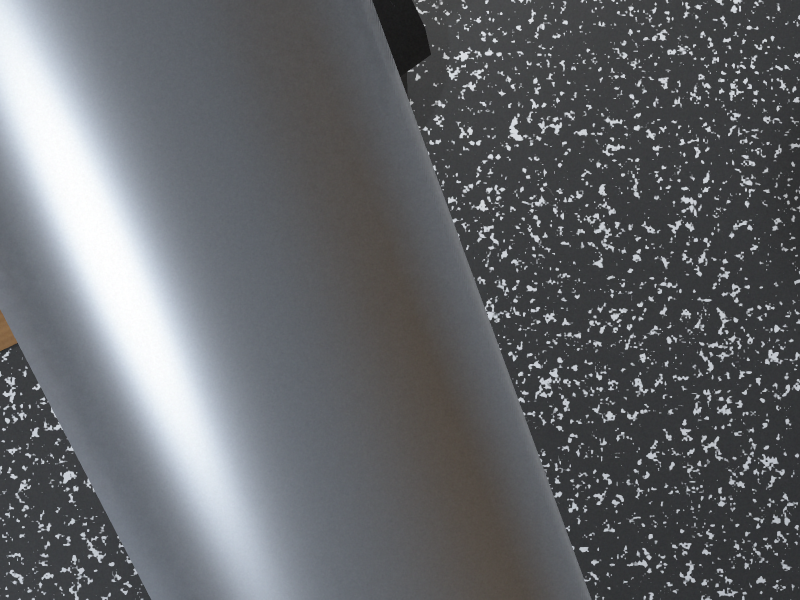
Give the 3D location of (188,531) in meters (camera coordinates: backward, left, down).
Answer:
(-0.191, 0.036, 0.039)

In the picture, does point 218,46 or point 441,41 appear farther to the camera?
point 441,41

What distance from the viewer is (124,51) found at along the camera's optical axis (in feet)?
0.53

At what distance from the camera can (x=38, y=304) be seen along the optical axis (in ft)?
0.59

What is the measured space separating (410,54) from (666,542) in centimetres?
29.6

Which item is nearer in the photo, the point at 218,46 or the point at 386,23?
the point at 218,46

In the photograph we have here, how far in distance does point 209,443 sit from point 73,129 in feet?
0.18

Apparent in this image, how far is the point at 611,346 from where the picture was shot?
59.6cm

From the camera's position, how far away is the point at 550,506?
22.7cm

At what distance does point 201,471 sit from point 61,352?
0.099ft

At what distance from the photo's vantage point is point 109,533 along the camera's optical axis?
58.9 cm

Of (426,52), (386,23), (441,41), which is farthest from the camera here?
(441,41)

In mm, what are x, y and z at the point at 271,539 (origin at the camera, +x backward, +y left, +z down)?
(-187, 21, 40)

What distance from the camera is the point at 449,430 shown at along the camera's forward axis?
0.639 feet

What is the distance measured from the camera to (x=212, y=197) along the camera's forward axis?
17.0 cm

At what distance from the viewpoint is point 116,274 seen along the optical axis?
17.3cm

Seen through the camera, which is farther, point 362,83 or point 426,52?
point 426,52

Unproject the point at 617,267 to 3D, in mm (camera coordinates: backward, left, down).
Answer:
(-599, -116, -17)

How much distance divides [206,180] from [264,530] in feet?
0.20

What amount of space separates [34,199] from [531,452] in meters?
0.11

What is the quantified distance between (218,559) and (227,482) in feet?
0.05

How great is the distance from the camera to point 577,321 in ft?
1.96

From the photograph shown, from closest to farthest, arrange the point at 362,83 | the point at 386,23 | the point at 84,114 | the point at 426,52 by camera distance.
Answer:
the point at 84,114 < the point at 362,83 < the point at 386,23 < the point at 426,52
